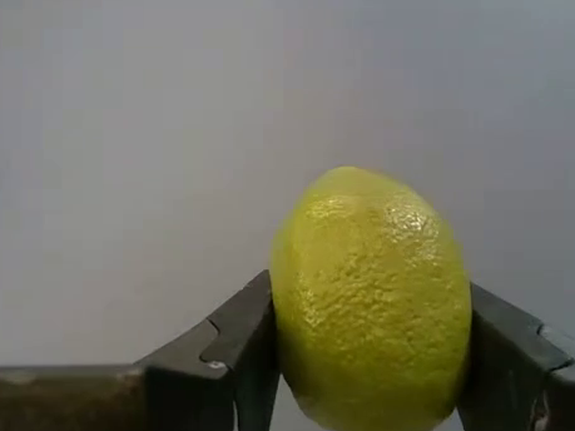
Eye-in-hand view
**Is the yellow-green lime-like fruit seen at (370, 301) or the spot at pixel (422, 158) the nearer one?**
The yellow-green lime-like fruit seen at (370, 301).

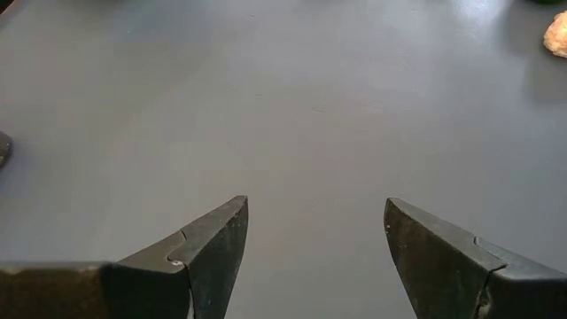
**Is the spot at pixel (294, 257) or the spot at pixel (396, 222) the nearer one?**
The spot at pixel (396, 222).

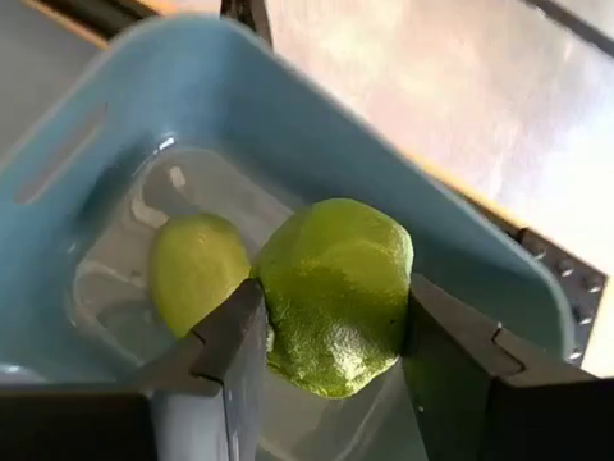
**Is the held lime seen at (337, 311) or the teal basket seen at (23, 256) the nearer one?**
The held lime.

